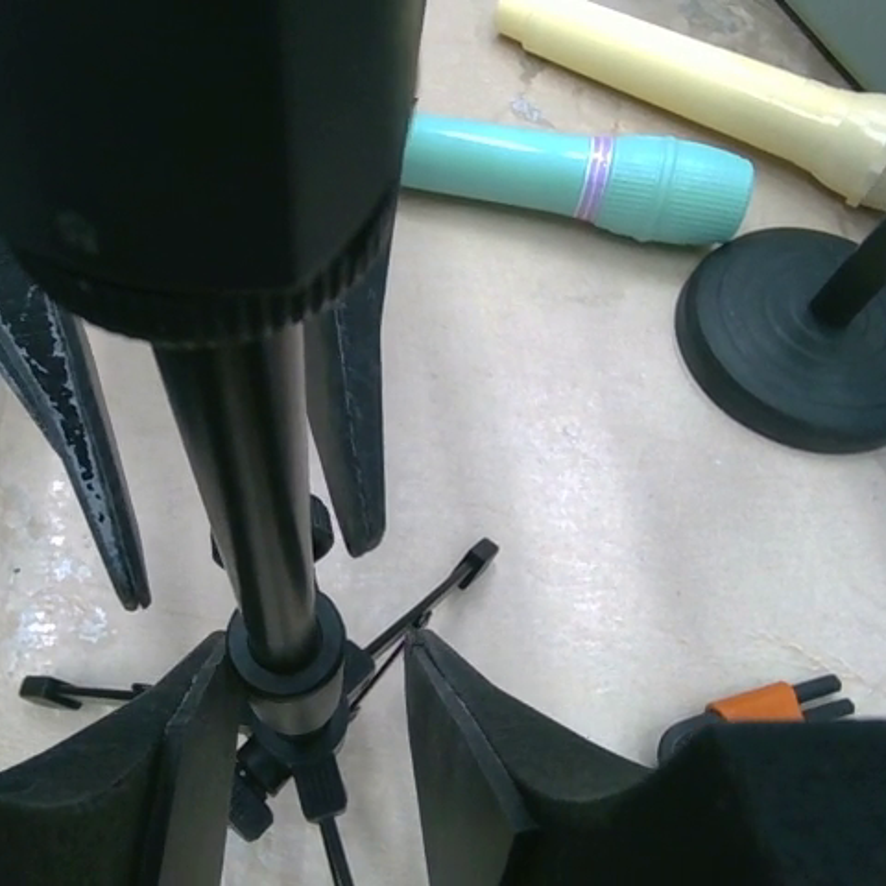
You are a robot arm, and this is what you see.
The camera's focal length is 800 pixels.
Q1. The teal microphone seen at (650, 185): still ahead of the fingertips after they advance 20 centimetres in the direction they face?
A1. Yep.

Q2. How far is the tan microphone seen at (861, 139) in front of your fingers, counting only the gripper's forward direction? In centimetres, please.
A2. Approx. 27.2 centimetres.

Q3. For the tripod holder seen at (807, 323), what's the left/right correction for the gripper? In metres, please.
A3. 0.200 metres right.

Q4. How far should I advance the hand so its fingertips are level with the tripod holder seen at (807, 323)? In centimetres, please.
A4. Approx. 19.3 centimetres.

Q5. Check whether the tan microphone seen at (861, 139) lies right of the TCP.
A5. Yep.

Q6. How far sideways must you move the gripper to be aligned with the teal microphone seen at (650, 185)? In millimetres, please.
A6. 141 millimetres right.

